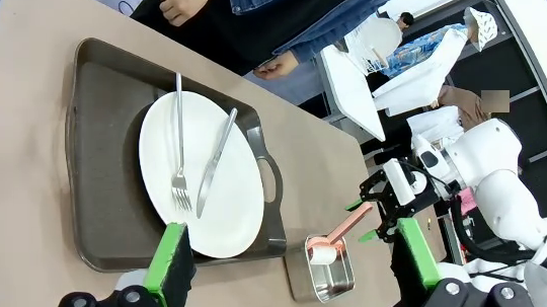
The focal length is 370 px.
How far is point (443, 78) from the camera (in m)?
2.075
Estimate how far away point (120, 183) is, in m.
0.408
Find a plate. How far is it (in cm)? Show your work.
Position in the image: (219, 184)
Edge pixels: (162, 97), (240, 253)
Apparent span = √((240 − 162)² + (253 − 97)²) = 174 px
Physical span ≈ 25.1 cm
Depth = focal length × physical span / apparent span = 370 × 25.1 / 174 = 53.4 cm
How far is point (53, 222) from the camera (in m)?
0.315
